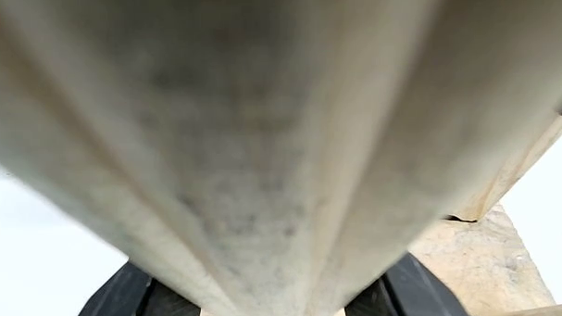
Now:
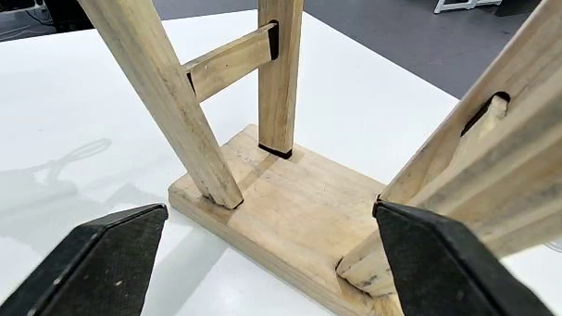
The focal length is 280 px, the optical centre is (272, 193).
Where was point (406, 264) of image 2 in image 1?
on the gripper
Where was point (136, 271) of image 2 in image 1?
on the gripper
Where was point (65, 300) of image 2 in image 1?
on the gripper
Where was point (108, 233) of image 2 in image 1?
on the gripper
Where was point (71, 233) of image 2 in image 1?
on the gripper
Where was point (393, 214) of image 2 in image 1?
on the gripper
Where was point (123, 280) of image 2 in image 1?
on the gripper
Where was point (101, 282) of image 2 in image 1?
on the gripper
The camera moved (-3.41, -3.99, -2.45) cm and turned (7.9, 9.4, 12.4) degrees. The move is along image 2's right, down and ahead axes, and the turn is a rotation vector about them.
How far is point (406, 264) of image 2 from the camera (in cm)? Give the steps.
Same point in image 1: it moves with the camera, so can't triangulate
Estimated depth ≈ 8.0 cm
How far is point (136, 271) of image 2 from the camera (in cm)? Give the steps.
Same point in image 1: it moves with the camera, so can't triangulate
Estimated depth ≈ 8.3 cm
